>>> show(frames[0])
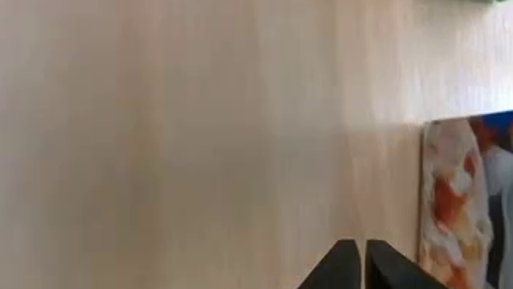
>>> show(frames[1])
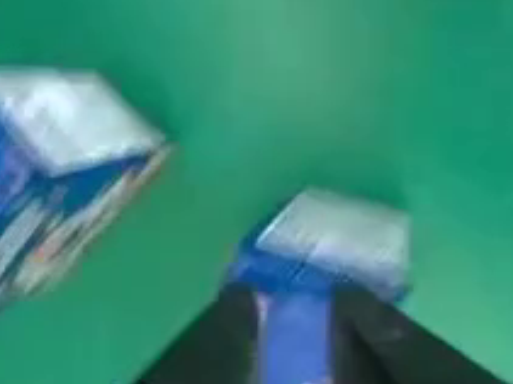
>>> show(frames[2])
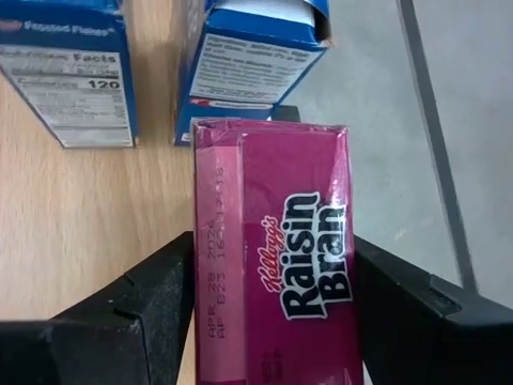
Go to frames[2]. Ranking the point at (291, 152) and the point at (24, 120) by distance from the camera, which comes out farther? Probably the point at (24, 120).
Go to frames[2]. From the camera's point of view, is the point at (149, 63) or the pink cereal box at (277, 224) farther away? The point at (149, 63) lies farther out.
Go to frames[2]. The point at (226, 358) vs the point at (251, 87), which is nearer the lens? That's the point at (226, 358).
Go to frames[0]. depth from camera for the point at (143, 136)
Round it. 0.12 meters.
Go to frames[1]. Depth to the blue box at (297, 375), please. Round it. About 0.17 meters.
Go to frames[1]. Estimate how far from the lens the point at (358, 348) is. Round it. Depth: 0.08 meters.
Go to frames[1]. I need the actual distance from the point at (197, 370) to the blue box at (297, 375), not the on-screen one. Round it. About 0.09 meters.
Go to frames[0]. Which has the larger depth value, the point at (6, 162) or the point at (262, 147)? It's the point at (262, 147).
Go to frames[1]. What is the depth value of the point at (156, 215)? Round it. 0.30 meters, roughly.
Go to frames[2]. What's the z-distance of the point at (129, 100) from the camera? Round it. About 0.14 meters.
